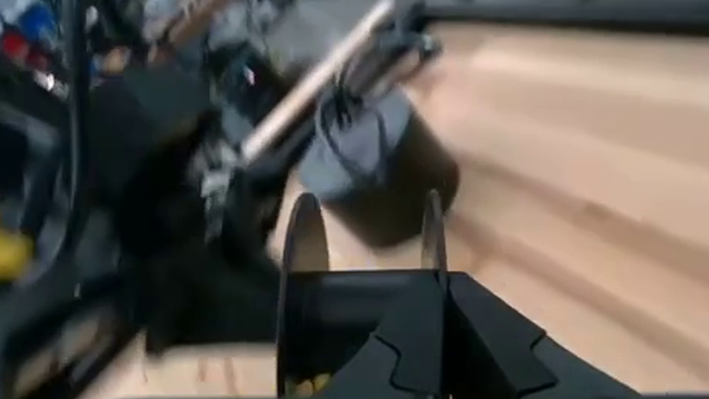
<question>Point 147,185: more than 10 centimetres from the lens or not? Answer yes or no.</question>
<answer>yes</answer>
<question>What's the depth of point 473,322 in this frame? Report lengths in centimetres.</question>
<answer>I'd say 7.7 centimetres.</answer>
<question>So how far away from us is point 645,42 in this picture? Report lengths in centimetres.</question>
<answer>Looks like 35.4 centimetres.</answer>
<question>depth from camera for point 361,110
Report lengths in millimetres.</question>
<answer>I'd estimate 387 millimetres.</answer>
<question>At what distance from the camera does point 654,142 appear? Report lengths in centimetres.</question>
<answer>About 29.5 centimetres.</answer>
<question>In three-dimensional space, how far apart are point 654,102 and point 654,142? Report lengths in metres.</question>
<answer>Close to 0.037 metres.</answer>
